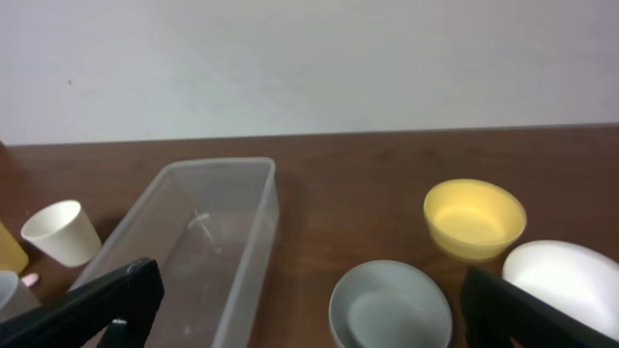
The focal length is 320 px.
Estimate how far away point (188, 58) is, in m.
0.609
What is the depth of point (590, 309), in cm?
32.4
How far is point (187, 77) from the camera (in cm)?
63.8
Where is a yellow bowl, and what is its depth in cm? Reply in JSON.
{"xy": [476, 216], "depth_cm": 44.1}
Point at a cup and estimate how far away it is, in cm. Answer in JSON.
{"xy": [59, 230], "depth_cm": 42.6}
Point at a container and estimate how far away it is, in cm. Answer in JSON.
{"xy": [198, 223], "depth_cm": 51.6}
